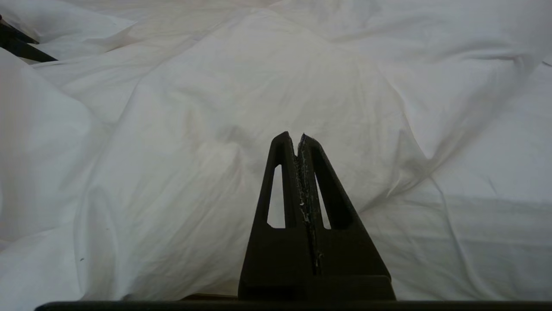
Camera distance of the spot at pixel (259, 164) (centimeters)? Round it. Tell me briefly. Depth: 24 cm.
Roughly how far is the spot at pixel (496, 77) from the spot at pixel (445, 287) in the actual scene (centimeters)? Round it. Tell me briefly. Around 29 cm.
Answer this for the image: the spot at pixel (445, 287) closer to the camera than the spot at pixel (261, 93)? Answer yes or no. no
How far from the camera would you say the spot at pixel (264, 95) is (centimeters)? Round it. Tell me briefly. About 24 cm from the camera.
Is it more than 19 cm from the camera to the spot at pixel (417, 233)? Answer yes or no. yes
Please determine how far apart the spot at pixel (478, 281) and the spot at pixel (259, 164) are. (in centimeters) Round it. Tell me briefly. 36 cm
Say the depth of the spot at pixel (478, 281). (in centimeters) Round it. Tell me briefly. That's 38 cm.
